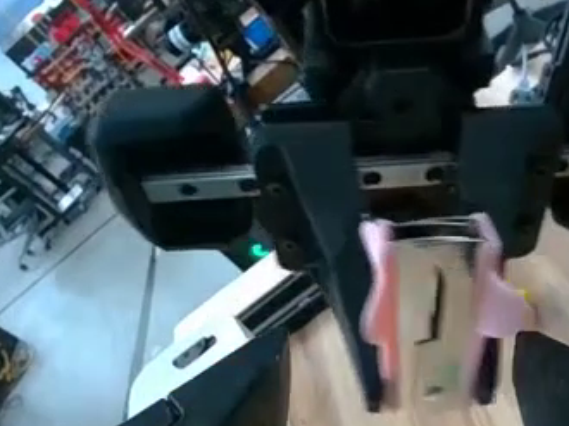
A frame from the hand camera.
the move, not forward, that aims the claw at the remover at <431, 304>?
0.003m to the right / 0.011m up
